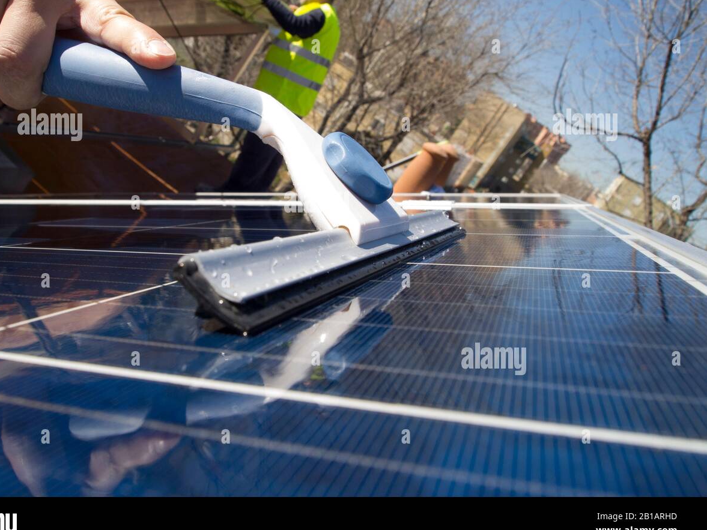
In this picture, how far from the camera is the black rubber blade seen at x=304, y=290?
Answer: 25.9 in.
